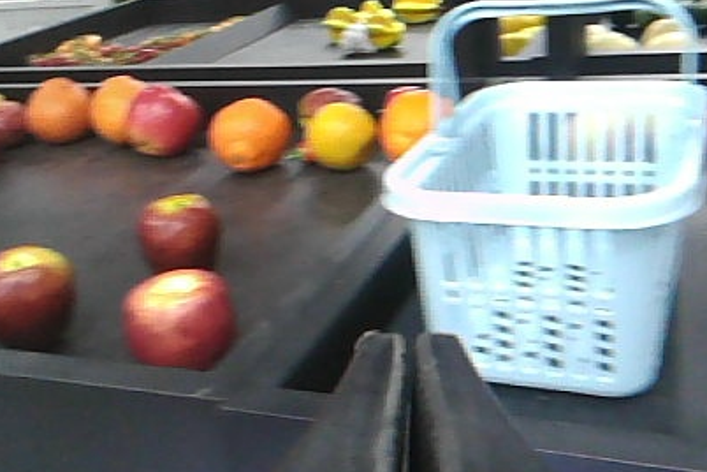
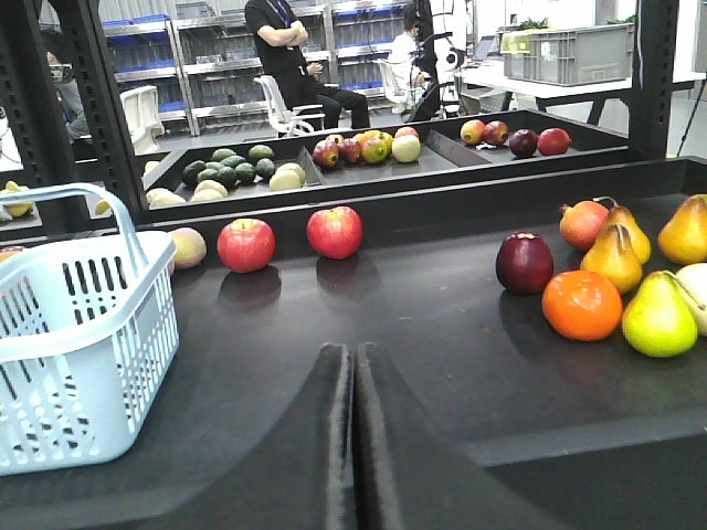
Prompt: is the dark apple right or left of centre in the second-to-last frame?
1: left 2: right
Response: 1

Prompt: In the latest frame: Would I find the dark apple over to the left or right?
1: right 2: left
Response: 1

